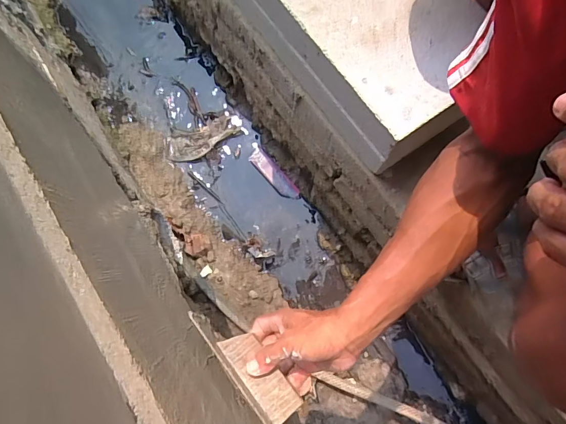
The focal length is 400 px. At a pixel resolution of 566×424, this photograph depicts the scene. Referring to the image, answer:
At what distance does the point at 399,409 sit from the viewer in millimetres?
802

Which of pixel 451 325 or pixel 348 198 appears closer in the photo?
pixel 451 325

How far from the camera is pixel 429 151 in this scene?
0.61m

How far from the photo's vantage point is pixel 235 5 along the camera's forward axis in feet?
2.25

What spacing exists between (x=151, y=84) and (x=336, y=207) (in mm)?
611

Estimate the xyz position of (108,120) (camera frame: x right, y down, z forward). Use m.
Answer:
(-0.447, -0.233, 1.019)

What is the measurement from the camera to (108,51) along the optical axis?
1.07 m

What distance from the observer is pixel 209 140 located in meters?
1.02

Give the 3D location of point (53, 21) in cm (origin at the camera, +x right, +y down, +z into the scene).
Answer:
(-64.2, -53.3, 110.9)

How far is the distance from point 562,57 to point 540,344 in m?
0.18

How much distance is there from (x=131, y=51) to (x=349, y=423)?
42.06 inches

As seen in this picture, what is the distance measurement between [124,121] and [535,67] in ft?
3.15

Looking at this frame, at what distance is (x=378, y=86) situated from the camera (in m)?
0.50

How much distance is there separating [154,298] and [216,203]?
56.8cm

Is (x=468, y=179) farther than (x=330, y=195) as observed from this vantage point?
No

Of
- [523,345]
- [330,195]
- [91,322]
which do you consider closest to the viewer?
[523,345]

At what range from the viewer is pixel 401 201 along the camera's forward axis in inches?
24.22

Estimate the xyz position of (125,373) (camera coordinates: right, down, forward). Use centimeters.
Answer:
(-11.8, 12.2, 30.0)

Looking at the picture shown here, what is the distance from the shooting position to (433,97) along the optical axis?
492mm

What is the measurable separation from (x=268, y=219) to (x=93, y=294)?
2.230ft

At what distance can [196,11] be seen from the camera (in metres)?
0.90

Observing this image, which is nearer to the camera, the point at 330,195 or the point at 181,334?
the point at 181,334

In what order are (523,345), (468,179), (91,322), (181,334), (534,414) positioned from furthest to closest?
(534,414)
(181,334)
(468,179)
(91,322)
(523,345)
